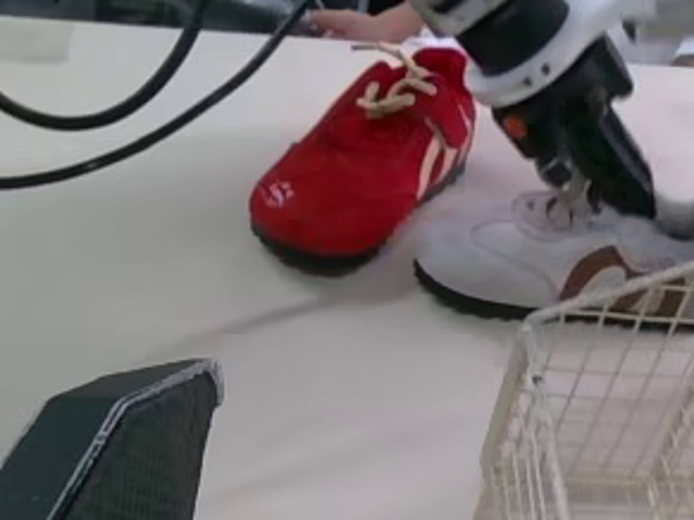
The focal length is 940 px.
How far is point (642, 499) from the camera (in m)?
0.37
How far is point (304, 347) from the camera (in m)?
0.42
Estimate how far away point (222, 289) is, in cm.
44.1
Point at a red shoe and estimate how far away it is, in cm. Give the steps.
Position in the image: (392, 139)
Opposite edges: (326, 114), (419, 204)
Size in pixels = √((419 − 326)² + (204 − 114)²) = 129 px
Real size ≈ 6.6 cm
Depth = focal length × real size ÷ size in pixels = 940 × 6.6 ÷ 129 = 48.1 cm
